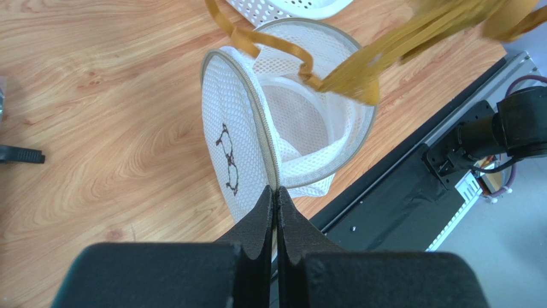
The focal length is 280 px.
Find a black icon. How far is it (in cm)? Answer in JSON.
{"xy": [232, 183], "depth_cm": 17.7}
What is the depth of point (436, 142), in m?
0.445
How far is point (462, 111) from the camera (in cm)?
48.5
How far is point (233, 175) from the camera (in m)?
0.175
